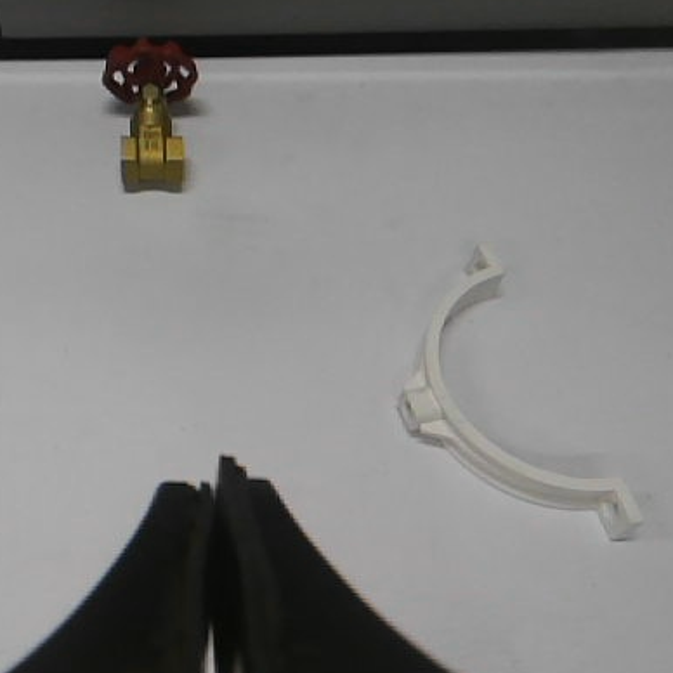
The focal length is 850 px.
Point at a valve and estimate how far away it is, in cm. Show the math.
Position in the image: (150, 75)
Edge pixels: (150, 42), (150, 186)
Apparent size = 186 - 42 = 144 px
Real size ~ 7.5 cm
Distance from the camera = focal length * real size / apparent size = 850 * 7.5 / 144 = 44.3 cm
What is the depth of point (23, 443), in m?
0.38
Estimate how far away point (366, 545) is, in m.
0.36
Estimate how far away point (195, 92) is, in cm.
50.6
